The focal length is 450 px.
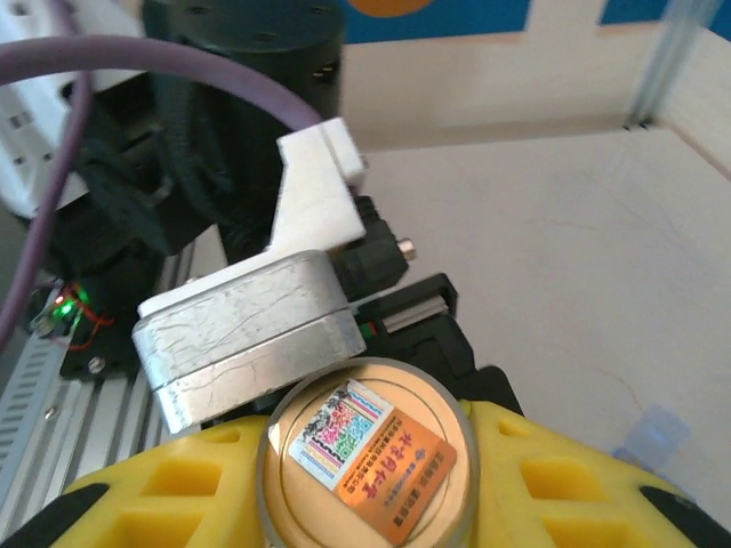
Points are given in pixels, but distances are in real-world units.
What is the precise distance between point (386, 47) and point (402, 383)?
0.638 m

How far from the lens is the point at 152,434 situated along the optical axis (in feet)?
1.244

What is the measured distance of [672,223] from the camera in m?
0.541

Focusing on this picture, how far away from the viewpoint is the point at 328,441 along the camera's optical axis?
3.06 inches

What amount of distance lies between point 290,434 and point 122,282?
0.413 metres

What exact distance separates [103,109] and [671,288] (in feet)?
1.736

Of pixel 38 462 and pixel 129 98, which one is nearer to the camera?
pixel 129 98

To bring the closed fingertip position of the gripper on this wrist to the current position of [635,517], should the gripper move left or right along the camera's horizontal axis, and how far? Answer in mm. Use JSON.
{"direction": "right", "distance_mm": 34}

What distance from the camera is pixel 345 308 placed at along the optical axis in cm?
8.8

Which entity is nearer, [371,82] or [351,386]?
[351,386]

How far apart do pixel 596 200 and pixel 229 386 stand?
23.62 inches

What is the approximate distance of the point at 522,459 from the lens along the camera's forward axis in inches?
2.79

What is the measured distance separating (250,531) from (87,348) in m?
0.431

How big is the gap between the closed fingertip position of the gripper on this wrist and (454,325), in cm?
6.1

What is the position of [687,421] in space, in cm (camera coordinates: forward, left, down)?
(37.4, -27.3, 12.5)

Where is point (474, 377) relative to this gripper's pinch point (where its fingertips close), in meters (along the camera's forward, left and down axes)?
(0.044, -0.033, -0.002)

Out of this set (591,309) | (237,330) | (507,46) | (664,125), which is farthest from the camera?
(664,125)

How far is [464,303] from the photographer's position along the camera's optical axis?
1.527 ft

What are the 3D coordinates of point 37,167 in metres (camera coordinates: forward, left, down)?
(0.328, 0.241, -0.079)

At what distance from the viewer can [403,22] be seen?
603 mm

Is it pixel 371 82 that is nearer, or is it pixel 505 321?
pixel 505 321

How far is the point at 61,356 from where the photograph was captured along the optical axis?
16.99 inches

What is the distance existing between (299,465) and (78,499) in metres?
0.032

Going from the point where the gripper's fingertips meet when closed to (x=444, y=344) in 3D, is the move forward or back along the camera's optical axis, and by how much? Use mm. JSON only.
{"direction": "forward", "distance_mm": 48}

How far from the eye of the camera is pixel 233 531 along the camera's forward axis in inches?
2.49

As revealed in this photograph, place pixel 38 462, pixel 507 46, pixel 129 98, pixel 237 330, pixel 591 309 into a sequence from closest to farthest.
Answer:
1. pixel 237 330
2. pixel 129 98
3. pixel 38 462
4. pixel 591 309
5. pixel 507 46

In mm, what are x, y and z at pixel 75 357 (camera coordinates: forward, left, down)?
(419, 271, 79)
